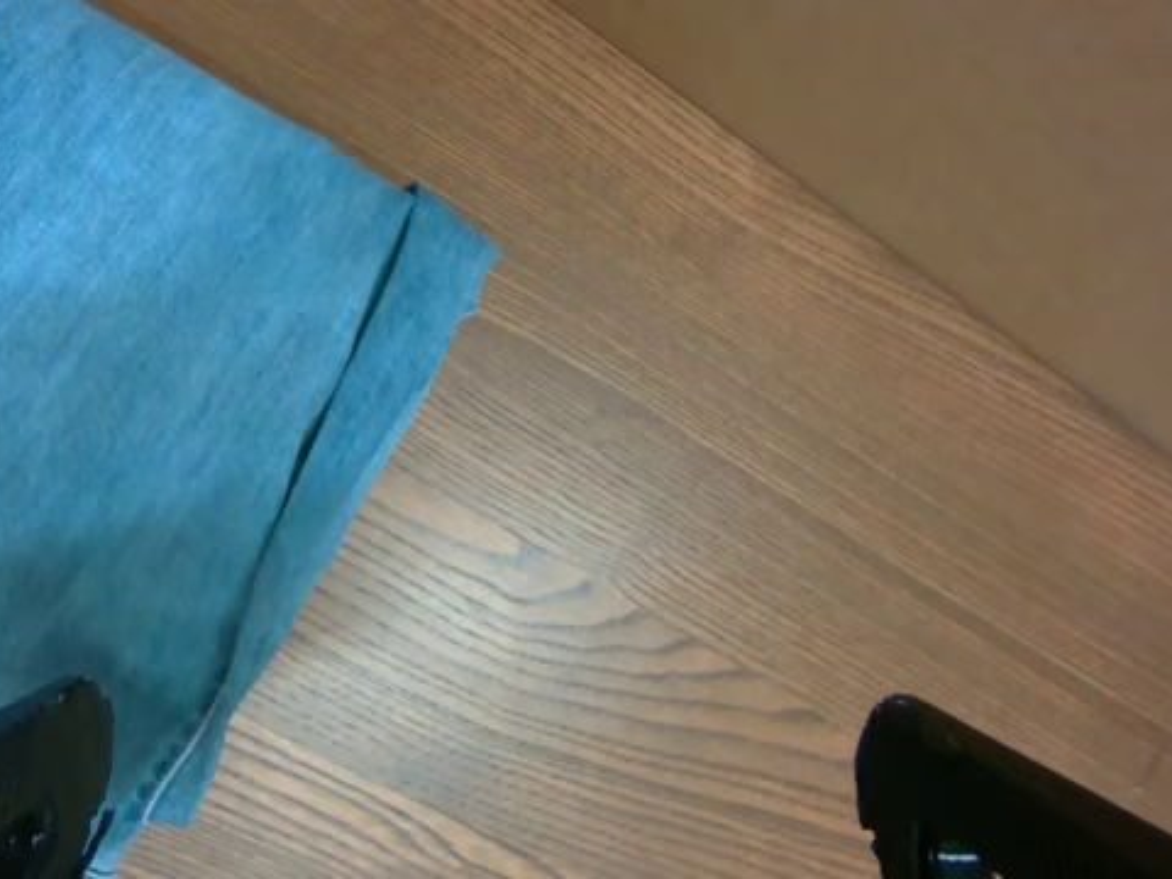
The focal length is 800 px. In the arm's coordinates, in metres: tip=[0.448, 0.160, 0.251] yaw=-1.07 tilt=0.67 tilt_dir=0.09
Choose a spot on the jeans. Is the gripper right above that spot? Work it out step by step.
Jeans: at (28, 418)
Going straight down, the gripper lands at: (306, 606)
Offset right in the picture ≈ -0.103 m
Offset up in the picture ≈ 0.068 m
Picture right, in the arm's axes = (cos(yaw), sin(yaw)) = (cos(-1.07), sin(-1.07)) = (0.480, -0.877)
Picture up, in the arm's axes = (-sin(yaw), cos(yaw)) = (0.877, 0.480)
Move = offset right × picture right + offset up × picture up = -0.103 × (0.480, -0.877) + 0.068 × (0.877, 0.480) = (0.010, 0.123) m
Target = tip + move = (0.448, 0.160) + (0.010, 0.123) = (0.458, 0.283) m
Length of the move = √(0.010² + 0.123²) = 0.123 m
Lined up (within 0.02 m)? 0.123 ≥ 0.02, so no
